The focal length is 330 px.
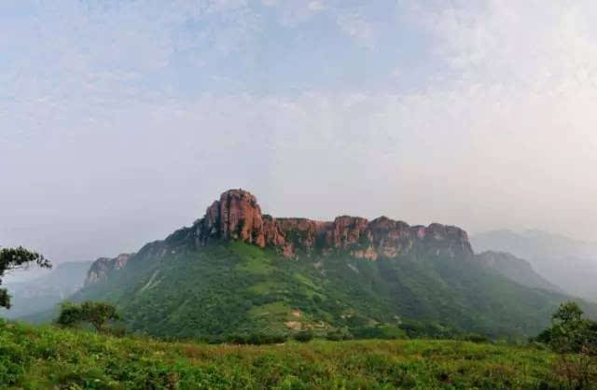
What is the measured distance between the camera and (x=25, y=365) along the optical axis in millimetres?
10914

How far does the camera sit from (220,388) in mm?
12336

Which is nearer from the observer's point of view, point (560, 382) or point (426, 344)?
point (560, 382)

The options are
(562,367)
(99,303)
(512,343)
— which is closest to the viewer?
(562,367)

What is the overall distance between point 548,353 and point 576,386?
9708 mm

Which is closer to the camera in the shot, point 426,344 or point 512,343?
point 426,344

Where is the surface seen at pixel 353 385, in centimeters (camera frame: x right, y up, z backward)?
(219, -767, -1337)

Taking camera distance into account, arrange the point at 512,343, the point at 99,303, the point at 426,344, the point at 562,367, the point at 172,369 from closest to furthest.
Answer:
1. the point at 172,369
2. the point at 562,367
3. the point at 426,344
4. the point at 512,343
5. the point at 99,303

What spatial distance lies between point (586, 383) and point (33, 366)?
69.0 feet

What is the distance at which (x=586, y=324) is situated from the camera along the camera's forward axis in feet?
121

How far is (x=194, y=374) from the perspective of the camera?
43.2 ft

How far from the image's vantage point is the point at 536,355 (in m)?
20.7

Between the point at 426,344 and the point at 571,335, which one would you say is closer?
the point at 571,335

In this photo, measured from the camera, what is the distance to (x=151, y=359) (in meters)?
14.1

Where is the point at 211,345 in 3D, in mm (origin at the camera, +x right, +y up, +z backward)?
(-5825, -10062, -22219)

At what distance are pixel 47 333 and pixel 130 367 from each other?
5159 mm

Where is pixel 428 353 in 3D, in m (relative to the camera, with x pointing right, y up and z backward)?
(8.13, -9.88, -20.78)

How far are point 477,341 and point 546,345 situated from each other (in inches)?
976

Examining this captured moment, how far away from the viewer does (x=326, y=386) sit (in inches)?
515

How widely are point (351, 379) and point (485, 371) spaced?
720 centimetres

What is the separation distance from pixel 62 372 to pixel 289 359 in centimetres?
1009

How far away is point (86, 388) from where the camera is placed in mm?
10328

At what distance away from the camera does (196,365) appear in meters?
14.4
